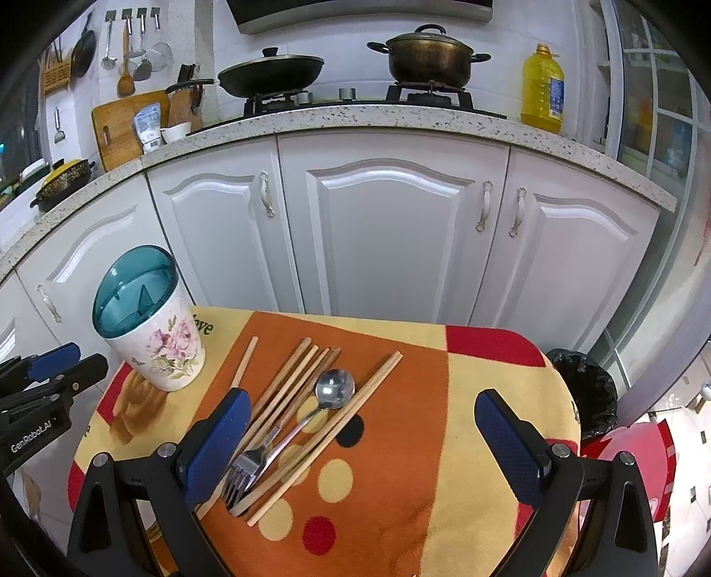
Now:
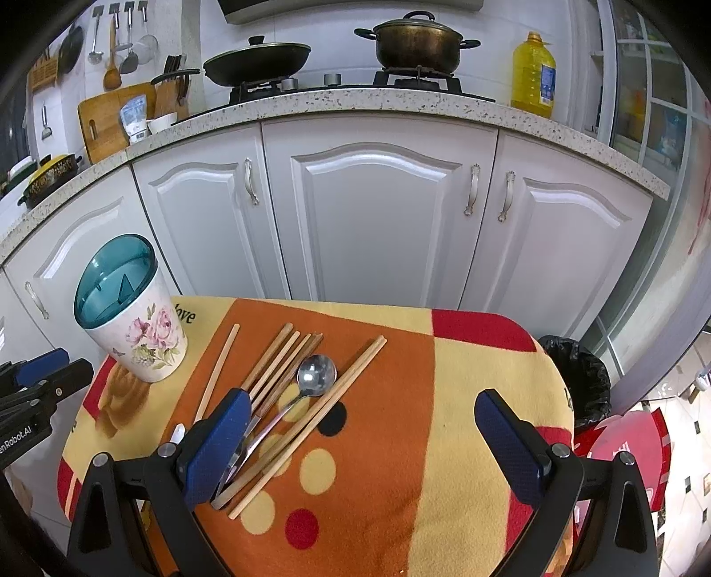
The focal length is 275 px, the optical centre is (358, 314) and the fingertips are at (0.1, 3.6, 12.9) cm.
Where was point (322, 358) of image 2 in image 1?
[341, 373]
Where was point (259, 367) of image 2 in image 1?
[279, 379]
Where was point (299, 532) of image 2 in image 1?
[316, 538]
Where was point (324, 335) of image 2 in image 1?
[342, 349]
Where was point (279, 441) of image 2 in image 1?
[298, 452]
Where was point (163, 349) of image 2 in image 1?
[182, 359]
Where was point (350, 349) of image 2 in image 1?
[368, 363]
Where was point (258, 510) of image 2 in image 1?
[276, 517]
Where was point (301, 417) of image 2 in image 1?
[320, 429]
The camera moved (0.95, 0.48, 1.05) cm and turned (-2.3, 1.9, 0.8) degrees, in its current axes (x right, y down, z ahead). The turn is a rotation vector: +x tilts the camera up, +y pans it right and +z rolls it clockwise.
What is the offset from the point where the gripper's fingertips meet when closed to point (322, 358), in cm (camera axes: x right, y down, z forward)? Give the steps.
In image 1: (341, 373)
Lens distortion: small
With the camera's turn undone = (341, 373) rotated by (2.3, -1.9, -0.8) degrees = (333, 362)
Shift in x = 333 - 322 = 11 px
Pixels from centre = 333 - 358 = -25 px
Depth = (focal length * move right - pixels from centre * move ahead) / shift = (275 * 0.95 - (-25) * 1.05) / 11 = (261.25 - (-26.25)) / 11 = 287.5 / 11 = 26.1 cm
Right of the camera = (x - centre x) * depth / focal length = (322 - 358) * 26.1 / 275 = -3.4 cm
Down from the camera = (y - centre y) * depth / focal length = (358 - 314) * 26.1 / 275 = 4.2 cm
From the fingertips = (right, down, depth) - fingertips = (-3.4, 4.2, 26.1) - (0.1, 3.6, 12.9) = (-3.5, 0.6, 13.2) cm
Between the fingers? no
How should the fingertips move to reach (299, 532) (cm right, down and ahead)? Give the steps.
In image 1: (316, 538)
Lens distortion: too large to triangulate
Depth by eye ~ 16.3 cm
Right of the camera ~ -4.7 cm
Down from the camera ~ 17.3 cm
From the fingertips = (right, down, depth) - fingertips = (-4.7, 17.3, 16.3) - (0.1, 3.6, 12.9) = (-4.8, 13.7, 3.4) cm
Between the fingers? no
